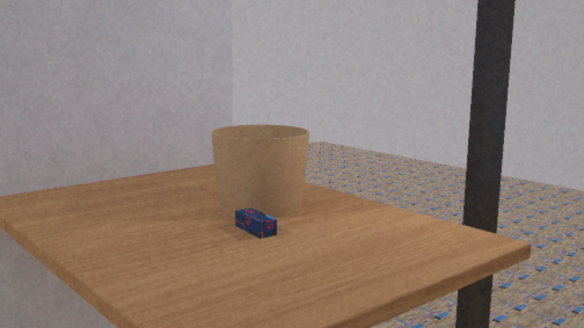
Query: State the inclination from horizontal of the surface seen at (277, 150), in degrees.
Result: About 87 deg.
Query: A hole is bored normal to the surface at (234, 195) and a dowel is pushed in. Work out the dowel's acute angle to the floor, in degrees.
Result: About 7 deg.
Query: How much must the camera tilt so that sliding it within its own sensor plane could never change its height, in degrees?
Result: About 78 deg.
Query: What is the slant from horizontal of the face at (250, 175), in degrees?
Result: About 84 deg.
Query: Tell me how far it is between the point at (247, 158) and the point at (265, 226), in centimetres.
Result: About 15.6 centimetres.
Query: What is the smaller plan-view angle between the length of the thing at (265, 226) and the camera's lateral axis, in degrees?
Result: About 55 deg.
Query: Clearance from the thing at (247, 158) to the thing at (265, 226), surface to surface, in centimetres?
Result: About 2.3 centimetres.
